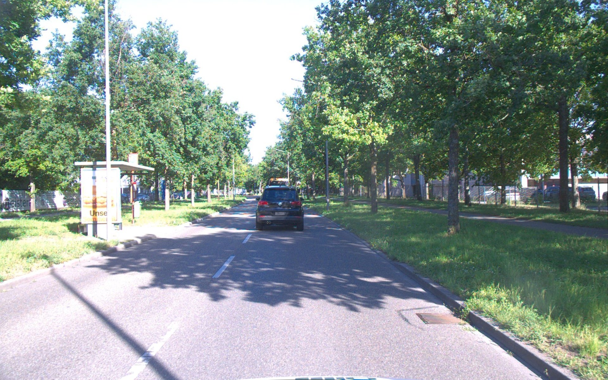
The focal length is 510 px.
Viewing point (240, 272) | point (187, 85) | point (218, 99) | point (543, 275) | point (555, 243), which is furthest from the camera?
point (218, 99)

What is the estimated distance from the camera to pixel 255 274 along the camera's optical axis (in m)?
9.57

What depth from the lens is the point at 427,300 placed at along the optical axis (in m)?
7.31

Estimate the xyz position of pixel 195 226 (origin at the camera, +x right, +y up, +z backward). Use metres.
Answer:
(-5.33, -1.78, -24.03)

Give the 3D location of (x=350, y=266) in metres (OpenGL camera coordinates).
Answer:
(0.84, -1.55, -10.48)

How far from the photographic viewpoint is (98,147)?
72.8ft

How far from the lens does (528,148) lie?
3214 centimetres

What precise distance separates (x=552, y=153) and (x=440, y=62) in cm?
2110

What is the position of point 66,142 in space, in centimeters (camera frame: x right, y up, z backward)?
(-1010, 178, -2129)

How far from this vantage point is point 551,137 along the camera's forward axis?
1279 inches

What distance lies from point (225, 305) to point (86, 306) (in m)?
1.94

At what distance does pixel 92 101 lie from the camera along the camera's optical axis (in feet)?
68.4

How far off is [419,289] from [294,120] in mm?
34285

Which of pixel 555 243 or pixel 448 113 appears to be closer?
pixel 555 243

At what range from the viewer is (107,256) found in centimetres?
1343

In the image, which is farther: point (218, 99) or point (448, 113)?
point (218, 99)

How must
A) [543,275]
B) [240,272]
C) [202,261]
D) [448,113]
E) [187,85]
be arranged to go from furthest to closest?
[187,85], [448,113], [202,261], [240,272], [543,275]

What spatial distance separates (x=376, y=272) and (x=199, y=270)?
3.42 metres

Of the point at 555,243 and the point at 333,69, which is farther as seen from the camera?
the point at 333,69

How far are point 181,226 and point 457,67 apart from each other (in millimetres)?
15064

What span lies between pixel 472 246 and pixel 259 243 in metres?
6.12

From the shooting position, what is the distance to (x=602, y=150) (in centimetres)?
2177

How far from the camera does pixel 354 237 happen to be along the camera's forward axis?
17.0 meters
